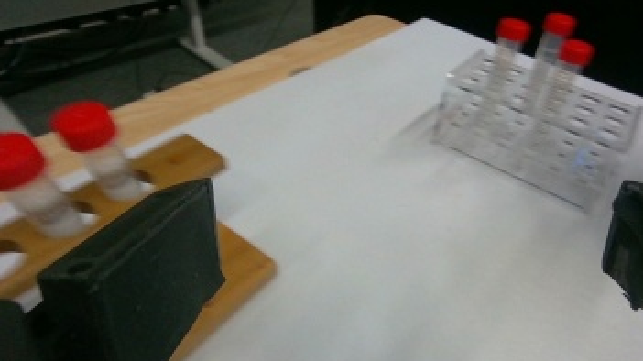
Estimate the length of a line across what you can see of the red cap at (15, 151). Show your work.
Physical size ~ 2.0 cm
Opposite edges: (15, 132), (15, 185)
Size in pixels = 185 - 132 = 53 px
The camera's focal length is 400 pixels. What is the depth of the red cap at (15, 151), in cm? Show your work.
Distance = focal length * physical size / size in pixels = 400 * 2.0 / 53 = 15.1 cm
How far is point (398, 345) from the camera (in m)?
0.239
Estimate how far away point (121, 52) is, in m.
1.680
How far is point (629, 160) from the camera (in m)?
0.408
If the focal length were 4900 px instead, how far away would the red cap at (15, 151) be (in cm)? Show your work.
Distance = focal length * physical size / size in pixels = 4900 * 2.0 / 53 = 184.9 cm
